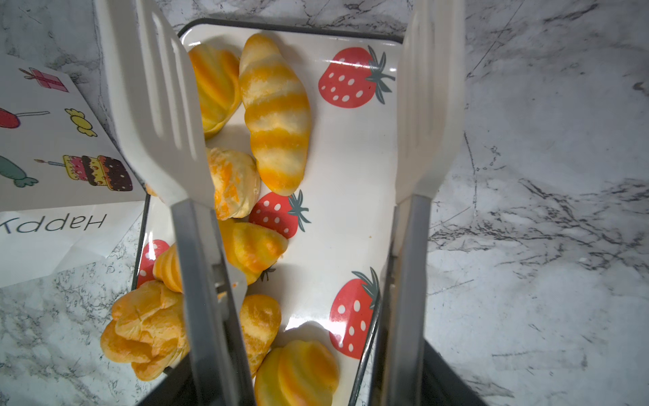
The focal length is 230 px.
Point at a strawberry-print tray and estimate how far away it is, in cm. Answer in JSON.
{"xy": [334, 219], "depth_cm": 21.0}
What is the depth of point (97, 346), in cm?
31.1
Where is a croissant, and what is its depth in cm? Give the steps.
Position in the image: (273, 93)
Opposite edges: (244, 118), (310, 109)
Size in the image = sqrt((310 - 244)**2 + (118 - 109)**2) = 67 px
Actual size ~ 5.7 cm
Depth = focal length * actual size / size in the image = 230 * 5.7 / 67 = 19.6 cm
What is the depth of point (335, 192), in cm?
20.8
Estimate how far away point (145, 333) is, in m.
0.225
